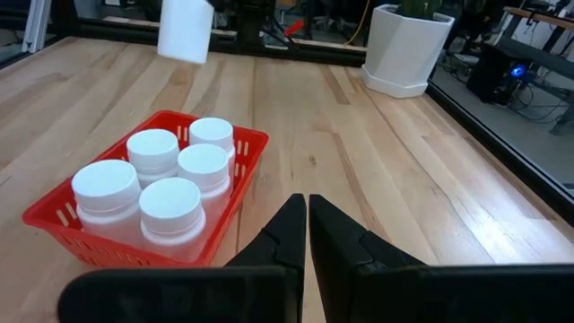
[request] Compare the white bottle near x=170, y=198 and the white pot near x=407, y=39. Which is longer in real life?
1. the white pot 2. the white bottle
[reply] 1
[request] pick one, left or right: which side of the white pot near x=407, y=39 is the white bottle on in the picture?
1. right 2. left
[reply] 2
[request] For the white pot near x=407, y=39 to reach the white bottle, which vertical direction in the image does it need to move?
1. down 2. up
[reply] 1
